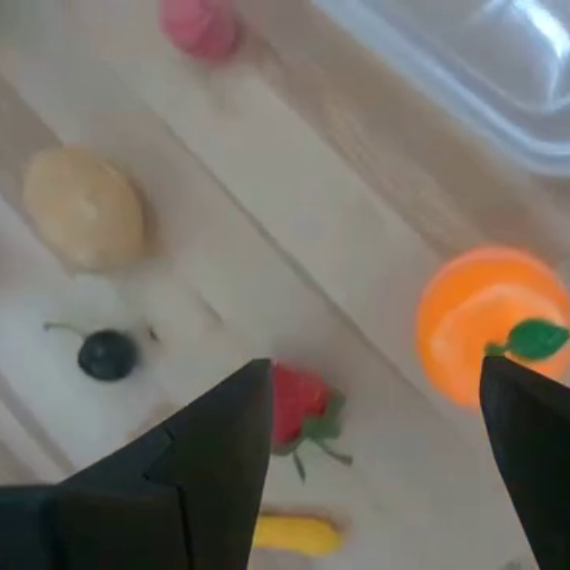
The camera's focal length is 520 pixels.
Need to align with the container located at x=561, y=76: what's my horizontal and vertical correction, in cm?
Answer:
7.0cm right, 6.2cm up
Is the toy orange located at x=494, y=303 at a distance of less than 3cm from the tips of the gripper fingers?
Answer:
No
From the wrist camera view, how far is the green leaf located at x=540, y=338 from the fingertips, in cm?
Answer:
~6.7cm
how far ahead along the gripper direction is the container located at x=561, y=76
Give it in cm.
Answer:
~9.7cm
